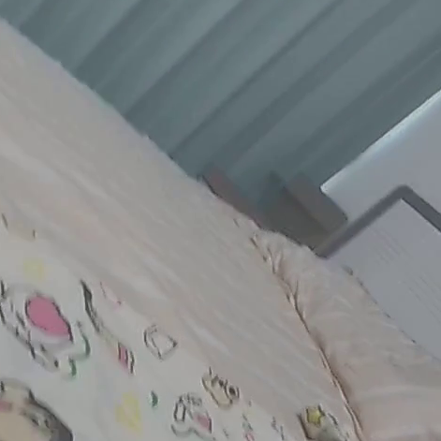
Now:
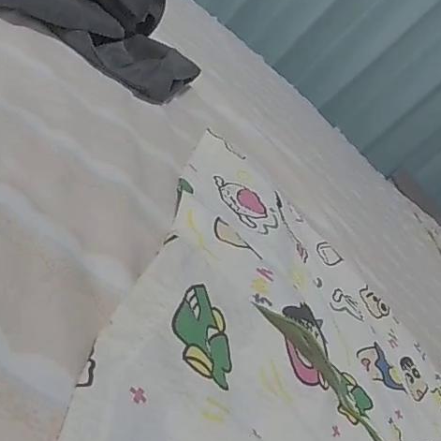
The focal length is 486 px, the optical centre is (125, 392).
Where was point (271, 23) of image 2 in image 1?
[69, 26]
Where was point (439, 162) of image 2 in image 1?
[249, 159]
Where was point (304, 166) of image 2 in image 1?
[114, 202]
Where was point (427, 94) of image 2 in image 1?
[234, 90]
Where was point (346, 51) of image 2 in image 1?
[150, 51]
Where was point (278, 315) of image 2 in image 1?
out of view
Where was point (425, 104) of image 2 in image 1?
[233, 101]
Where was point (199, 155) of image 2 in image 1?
out of view
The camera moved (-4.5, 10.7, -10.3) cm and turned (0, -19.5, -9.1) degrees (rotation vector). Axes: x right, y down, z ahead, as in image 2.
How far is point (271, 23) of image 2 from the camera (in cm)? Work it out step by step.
In image 1: (69, 26)
Lens distortion: too large to triangulate
Estimated depth ≈ 119.8 cm
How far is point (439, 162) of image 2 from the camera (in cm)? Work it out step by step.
In image 1: (249, 159)
Lens distortion: too large to triangulate
Estimated depth ≈ 141.6 cm
